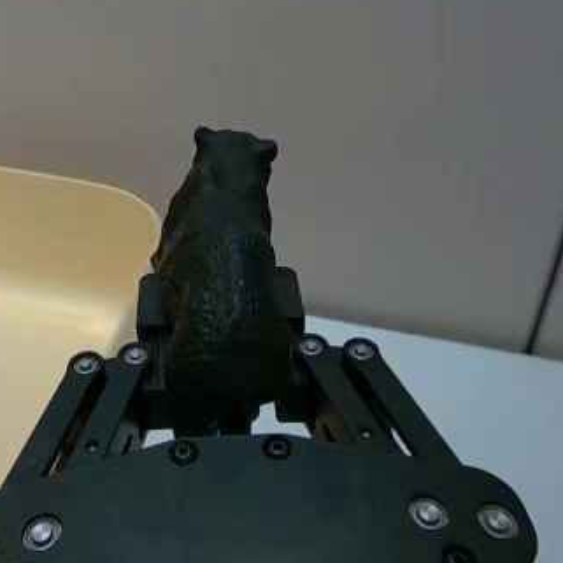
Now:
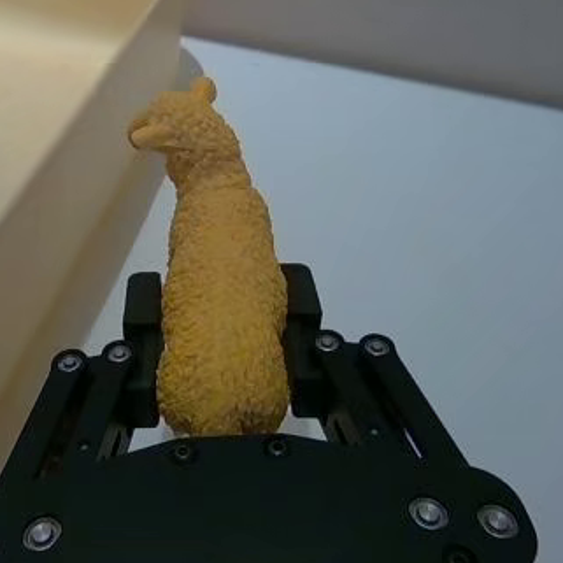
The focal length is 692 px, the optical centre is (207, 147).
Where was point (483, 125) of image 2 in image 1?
[432, 372]
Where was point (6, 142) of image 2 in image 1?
out of view
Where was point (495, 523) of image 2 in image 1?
on the gripper
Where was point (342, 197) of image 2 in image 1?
hidden
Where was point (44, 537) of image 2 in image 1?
on the gripper
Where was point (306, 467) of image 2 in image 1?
on the gripper
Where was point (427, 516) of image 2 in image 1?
on the gripper
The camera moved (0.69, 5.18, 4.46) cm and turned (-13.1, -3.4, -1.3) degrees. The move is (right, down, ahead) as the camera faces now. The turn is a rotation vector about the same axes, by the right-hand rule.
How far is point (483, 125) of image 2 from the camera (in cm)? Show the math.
In image 1: (432, 372)
Lens distortion: small
With the camera's turn undone = (432, 372) rotated by (13.1, 3.4, 1.3) degrees = (463, 215)
Disparity in y = 215 - 125 = 90 px
Pixels from centre = 215 - 147 = 68 px
Depth = (focal length * move down - pixels from centre * move ahead) / disparity = (692 * 5.18 - 68 * 4.46) / 90 = (3584.56 - 303.28) / 90 = 3281.28 / 90 = 36.5 cm
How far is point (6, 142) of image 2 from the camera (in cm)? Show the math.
In image 1: out of view, so can't triangulate
Depth ~ 32.9 cm
